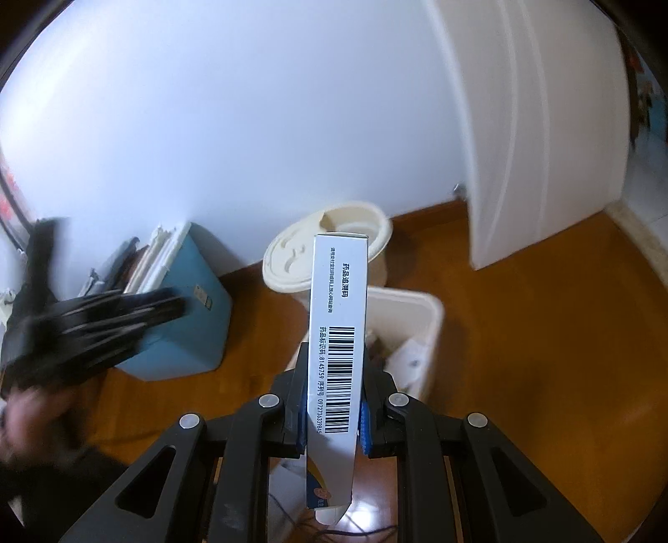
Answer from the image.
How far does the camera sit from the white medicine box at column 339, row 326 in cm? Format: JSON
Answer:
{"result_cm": 8.2}
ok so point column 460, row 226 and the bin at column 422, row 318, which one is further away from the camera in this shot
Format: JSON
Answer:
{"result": "point column 460, row 226"}
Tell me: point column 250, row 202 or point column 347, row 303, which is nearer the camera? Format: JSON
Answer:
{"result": "point column 347, row 303"}
